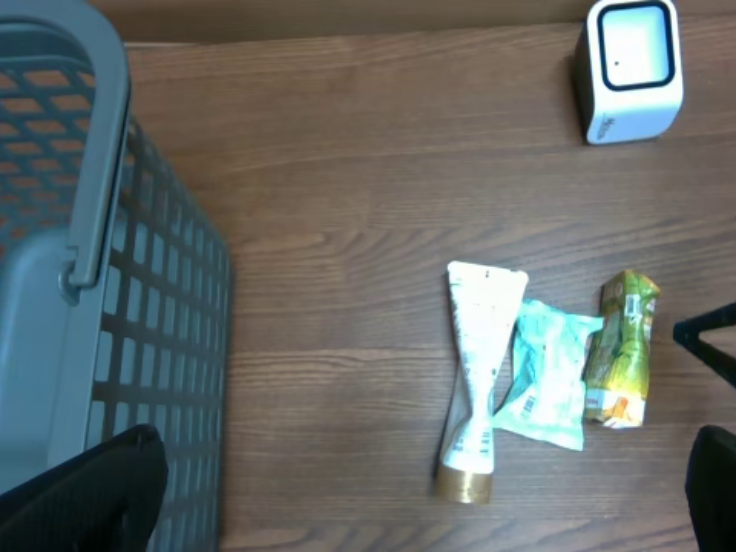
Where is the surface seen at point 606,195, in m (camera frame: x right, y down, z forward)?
(0.252, -0.085, 0.503)

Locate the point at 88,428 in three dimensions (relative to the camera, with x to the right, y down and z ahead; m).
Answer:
(-0.126, 0.069, 0.238)

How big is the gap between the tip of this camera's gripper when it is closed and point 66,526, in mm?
55

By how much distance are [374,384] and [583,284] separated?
23.0 cm

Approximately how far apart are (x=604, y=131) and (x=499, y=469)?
0.356 m

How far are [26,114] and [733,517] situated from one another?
1.447 ft

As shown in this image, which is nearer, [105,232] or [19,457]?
[105,232]

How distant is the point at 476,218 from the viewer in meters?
0.516

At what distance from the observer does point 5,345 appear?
0.528 meters

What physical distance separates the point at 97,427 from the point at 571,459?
14.95 inches

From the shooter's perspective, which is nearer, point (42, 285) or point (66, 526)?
point (66, 526)

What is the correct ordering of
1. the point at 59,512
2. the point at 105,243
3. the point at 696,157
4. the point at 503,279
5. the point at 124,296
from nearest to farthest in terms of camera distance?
the point at 59,512
the point at 105,243
the point at 124,296
the point at 503,279
the point at 696,157

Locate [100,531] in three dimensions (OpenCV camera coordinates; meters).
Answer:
(-0.044, 0.042, 0.086)

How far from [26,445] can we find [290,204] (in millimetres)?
341

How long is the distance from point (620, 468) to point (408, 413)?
201 millimetres

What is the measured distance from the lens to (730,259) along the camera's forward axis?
0.466 meters

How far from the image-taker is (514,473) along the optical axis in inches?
17.51

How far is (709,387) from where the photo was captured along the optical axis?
438 mm

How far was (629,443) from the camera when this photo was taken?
436 millimetres

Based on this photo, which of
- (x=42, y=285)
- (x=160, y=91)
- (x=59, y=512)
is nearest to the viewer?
(x=59, y=512)

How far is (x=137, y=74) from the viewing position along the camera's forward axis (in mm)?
625

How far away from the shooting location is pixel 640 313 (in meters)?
0.414

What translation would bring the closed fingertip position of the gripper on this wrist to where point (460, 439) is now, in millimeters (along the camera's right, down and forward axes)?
(70, 104, 320)

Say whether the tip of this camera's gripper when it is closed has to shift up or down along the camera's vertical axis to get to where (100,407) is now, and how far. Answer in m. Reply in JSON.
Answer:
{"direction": "down", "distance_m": 0.033}

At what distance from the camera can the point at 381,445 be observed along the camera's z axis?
0.469 metres

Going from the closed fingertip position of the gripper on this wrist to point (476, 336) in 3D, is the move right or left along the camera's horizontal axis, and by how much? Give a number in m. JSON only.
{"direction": "right", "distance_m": 0.089}

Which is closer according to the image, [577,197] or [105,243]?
[105,243]
